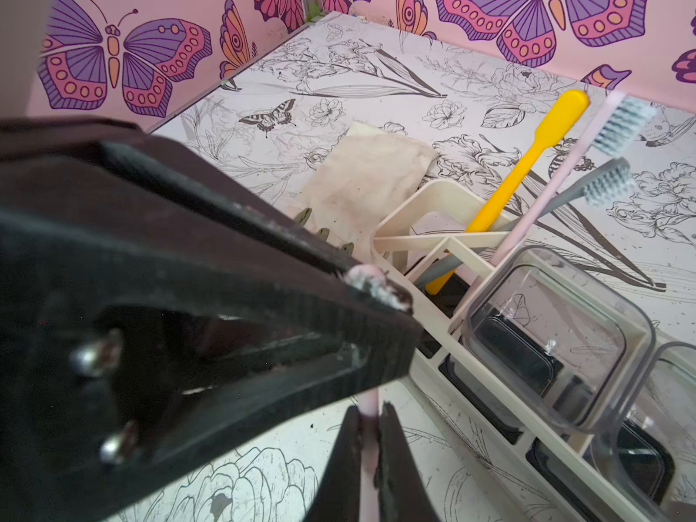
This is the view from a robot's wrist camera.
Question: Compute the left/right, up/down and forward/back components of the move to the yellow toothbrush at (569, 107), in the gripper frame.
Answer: 9.1 cm right, then 8.5 cm up, then 8.8 cm forward

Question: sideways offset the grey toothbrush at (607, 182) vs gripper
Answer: 11.6 cm right

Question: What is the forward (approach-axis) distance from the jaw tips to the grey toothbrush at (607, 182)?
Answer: 8.3 cm

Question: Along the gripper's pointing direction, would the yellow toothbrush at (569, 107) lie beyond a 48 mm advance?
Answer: yes

